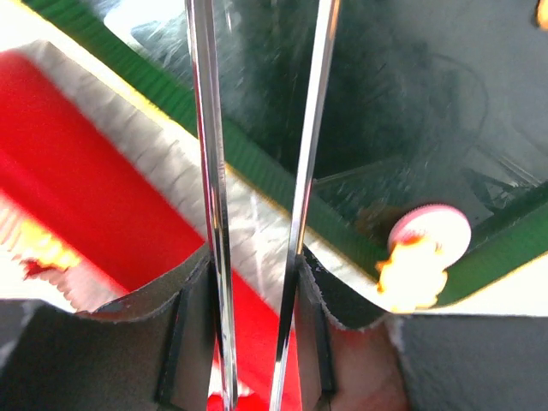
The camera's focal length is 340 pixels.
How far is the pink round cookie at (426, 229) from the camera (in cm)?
19.8
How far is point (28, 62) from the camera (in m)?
0.14
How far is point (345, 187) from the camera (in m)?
0.18
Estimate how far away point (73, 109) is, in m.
0.15
